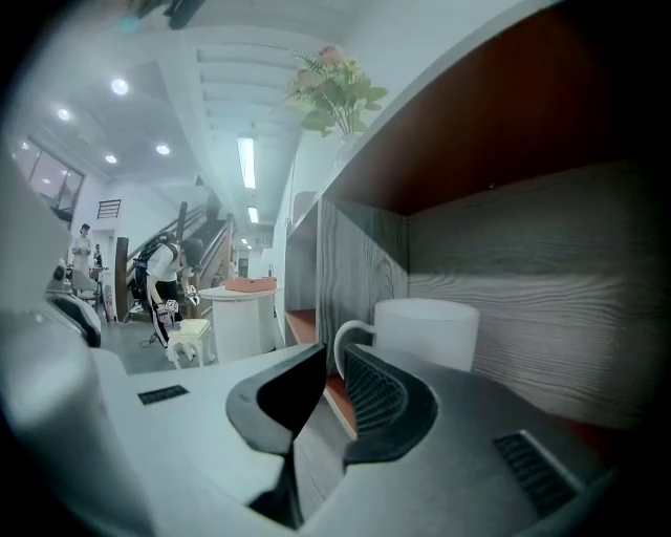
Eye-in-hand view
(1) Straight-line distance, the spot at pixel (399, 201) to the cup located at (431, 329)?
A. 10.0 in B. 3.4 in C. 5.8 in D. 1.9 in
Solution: C.
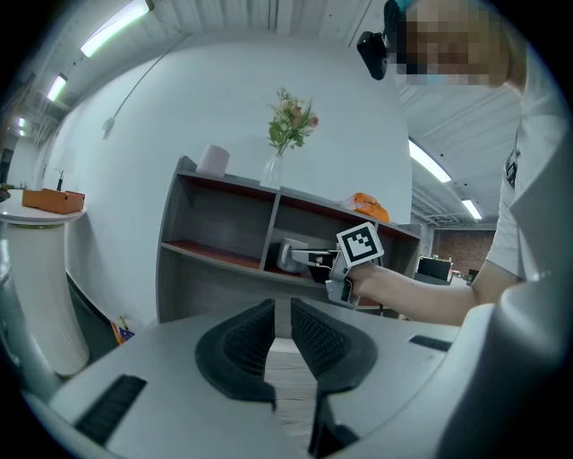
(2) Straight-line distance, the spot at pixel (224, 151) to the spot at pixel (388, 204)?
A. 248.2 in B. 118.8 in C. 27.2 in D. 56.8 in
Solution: C.
